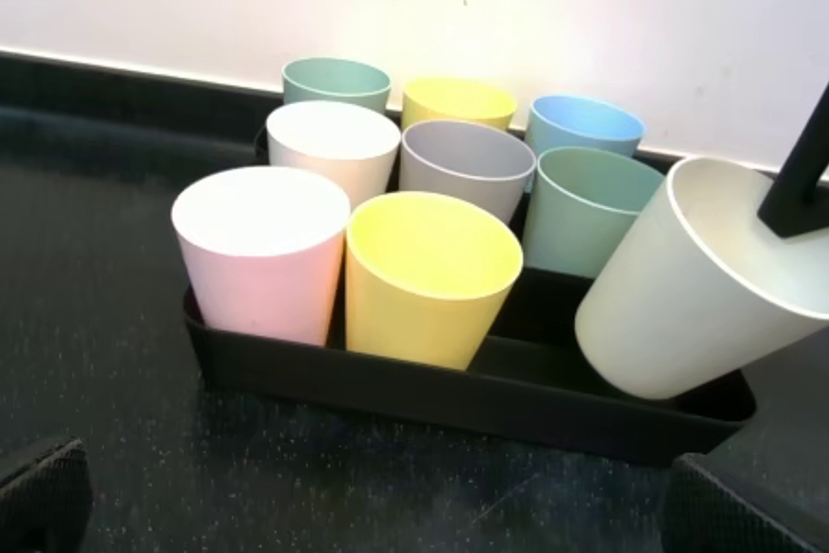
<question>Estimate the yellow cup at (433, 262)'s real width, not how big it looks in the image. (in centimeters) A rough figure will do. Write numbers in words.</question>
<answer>seven centimetres</answer>
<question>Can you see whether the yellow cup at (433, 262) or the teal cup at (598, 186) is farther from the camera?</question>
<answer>the teal cup</answer>
